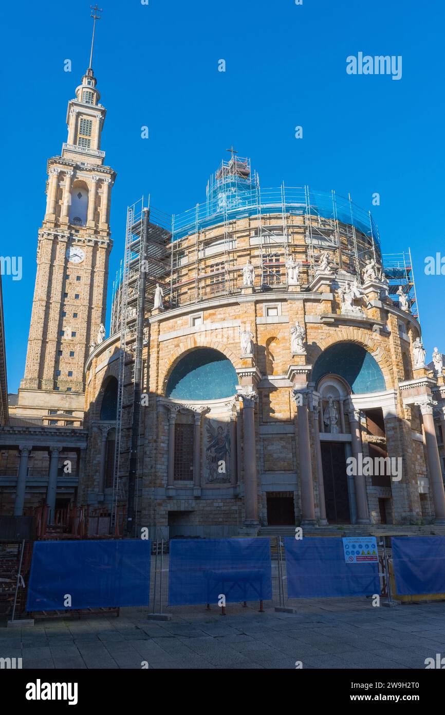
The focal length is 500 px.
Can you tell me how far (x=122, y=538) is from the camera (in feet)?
58.5

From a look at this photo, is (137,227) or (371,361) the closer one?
(371,361)

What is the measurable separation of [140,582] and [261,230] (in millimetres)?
32773

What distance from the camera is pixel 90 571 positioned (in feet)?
37.4

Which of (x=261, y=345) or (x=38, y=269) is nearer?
(x=261, y=345)

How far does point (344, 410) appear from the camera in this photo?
108ft

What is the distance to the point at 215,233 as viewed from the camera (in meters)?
41.9

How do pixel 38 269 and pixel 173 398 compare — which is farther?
pixel 38 269

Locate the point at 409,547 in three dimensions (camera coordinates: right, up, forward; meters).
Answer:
(5.06, -5.13, 13.57)

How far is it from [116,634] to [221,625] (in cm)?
243

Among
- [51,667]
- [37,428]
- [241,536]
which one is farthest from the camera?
[37,428]

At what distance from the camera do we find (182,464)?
31453mm

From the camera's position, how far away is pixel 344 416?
3297 centimetres

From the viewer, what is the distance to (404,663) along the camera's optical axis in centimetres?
826

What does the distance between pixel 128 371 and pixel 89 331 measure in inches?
1154

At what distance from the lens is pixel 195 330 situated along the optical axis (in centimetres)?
3200

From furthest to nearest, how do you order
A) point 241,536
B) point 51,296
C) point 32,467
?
point 51,296 > point 32,467 > point 241,536

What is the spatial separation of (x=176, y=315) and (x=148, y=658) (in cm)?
2577

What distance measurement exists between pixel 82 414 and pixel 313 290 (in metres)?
33.8

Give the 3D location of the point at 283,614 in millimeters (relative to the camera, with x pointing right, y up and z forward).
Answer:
(1523, -6368, 12438)

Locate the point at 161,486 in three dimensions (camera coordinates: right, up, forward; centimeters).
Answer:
(-366, -767, 2989)

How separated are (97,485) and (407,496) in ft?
70.1

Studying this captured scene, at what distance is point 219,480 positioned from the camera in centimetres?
3042
